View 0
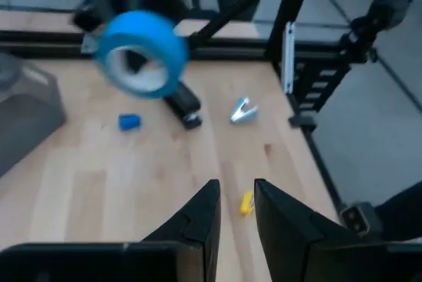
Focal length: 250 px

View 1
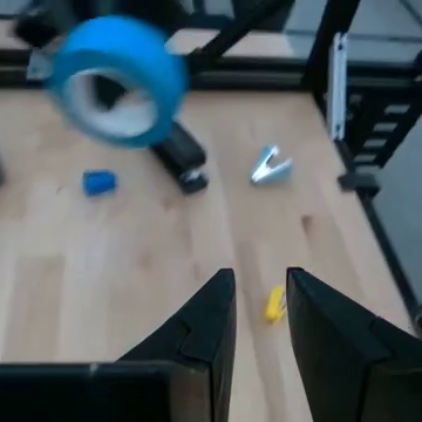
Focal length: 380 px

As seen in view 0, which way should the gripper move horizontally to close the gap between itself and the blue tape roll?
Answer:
Left
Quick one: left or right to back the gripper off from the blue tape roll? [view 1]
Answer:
Right
